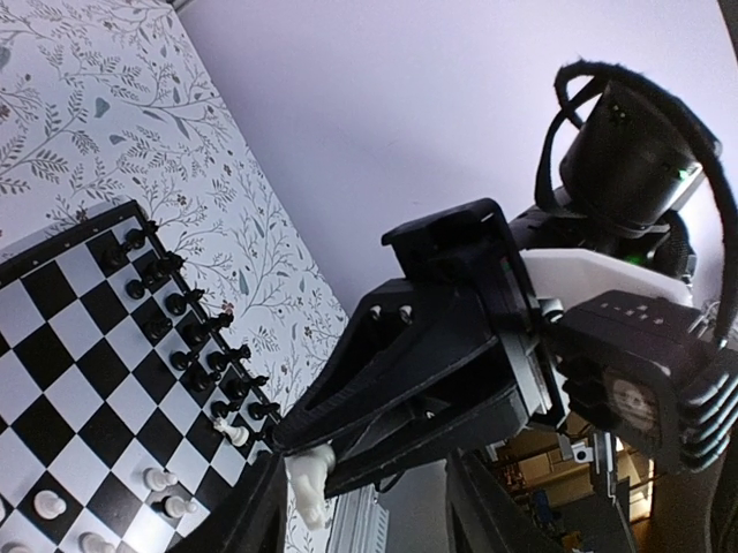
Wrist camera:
Tell me the distance from the viewpoint to point (x=284, y=331).
a) 0.481 meters
b) 0.694 meters
a
Depth of point (x=423, y=415) from the viewer?
a) 0.368 meters
b) 0.157 meters
c) 0.240 meters
d) 0.564 meters
b
What's the depth of point (x=594, y=115) in this frame?
a) 0.045 meters
b) 0.025 meters
c) 0.141 meters
d) 0.080 meters
c
What depth would a depth sensor at the camera report for point (x=549, y=72)?
a) 0.302 meters
b) 0.531 meters
c) 0.172 meters
b
Measure the straight-line distance from point (x=488, y=418) to point (x=549, y=72).
a) 3.189 meters
b) 1.054 meters
c) 1.833 meters
d) 0.606 meters
d
